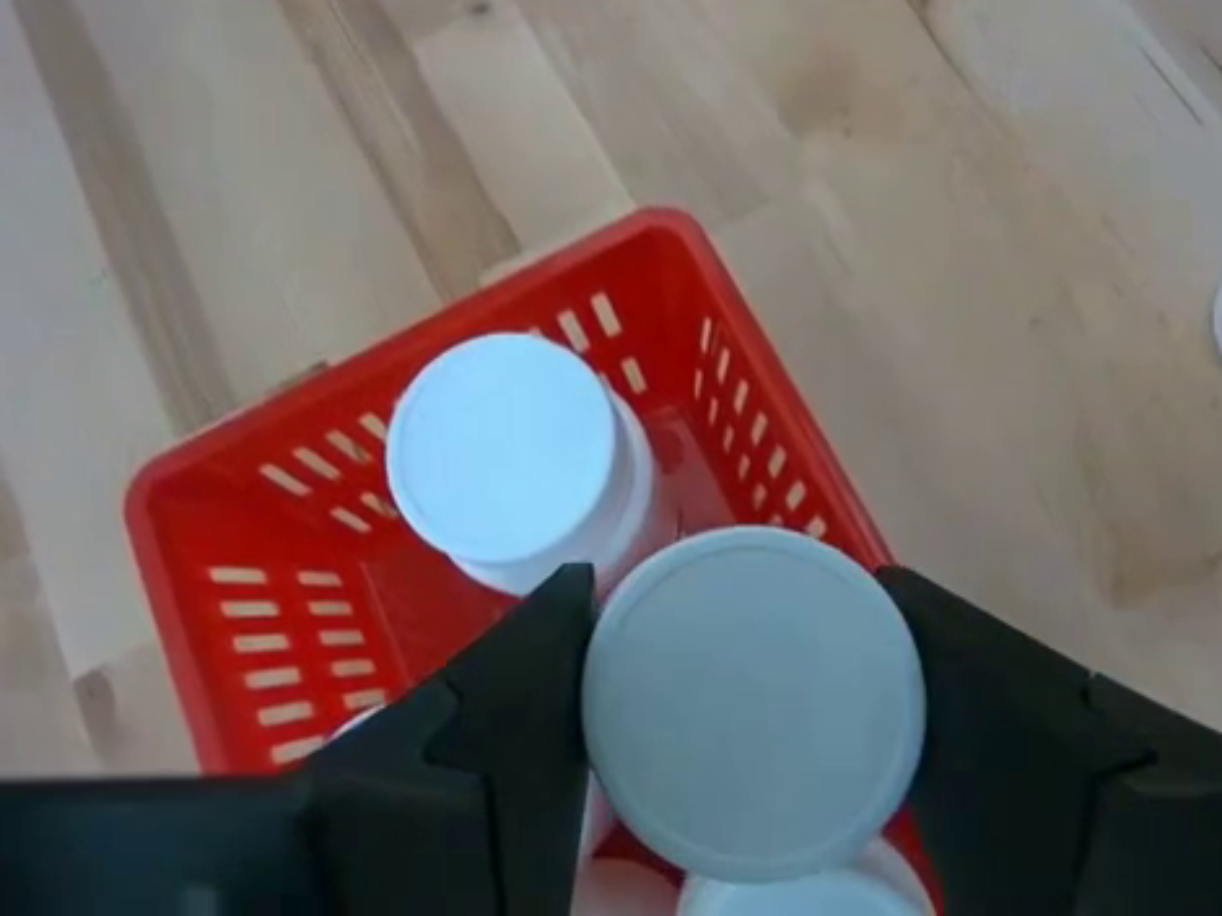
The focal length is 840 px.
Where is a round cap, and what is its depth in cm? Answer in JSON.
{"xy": [618, 699], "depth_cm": 8.6}
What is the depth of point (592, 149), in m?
0.210
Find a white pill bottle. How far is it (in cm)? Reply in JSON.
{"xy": [745, 699], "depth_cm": 8.6}
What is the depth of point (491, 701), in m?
0.069
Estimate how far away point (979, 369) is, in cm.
18.7
